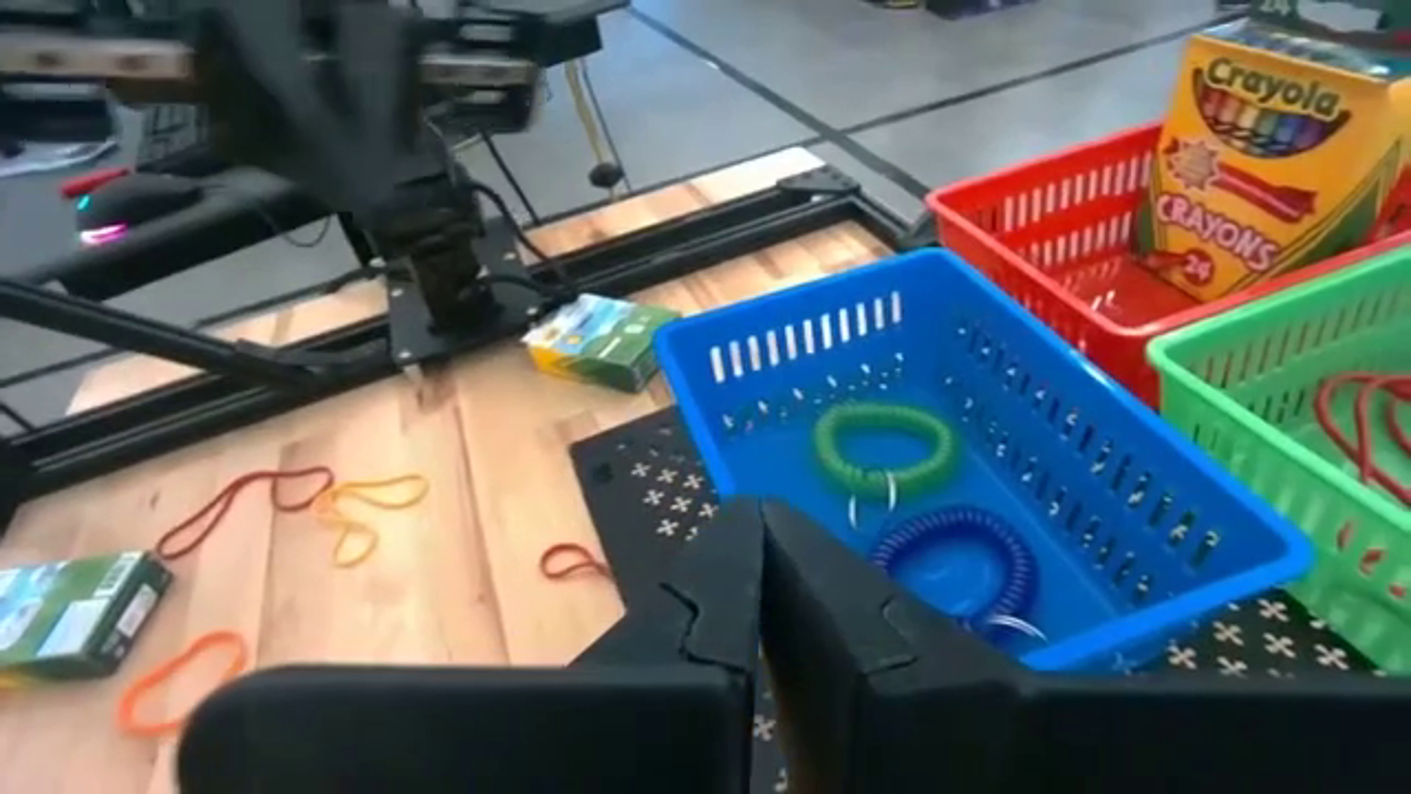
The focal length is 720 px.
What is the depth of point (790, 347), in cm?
26.1
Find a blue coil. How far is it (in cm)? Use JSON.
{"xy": [949, 526], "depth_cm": 22.5}
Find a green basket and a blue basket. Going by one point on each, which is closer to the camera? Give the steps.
Green basket: at (1242, 365), depth ≈ 21.8 cm
Blue basket: at (1158, 541), depth ≈ 18.4 cm
Depths: 18.4 < 21.8
Closer: blue basket
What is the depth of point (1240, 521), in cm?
16.1
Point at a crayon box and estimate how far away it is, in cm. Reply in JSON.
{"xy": [1282, 164], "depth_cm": 24.7}
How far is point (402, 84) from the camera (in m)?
0.25
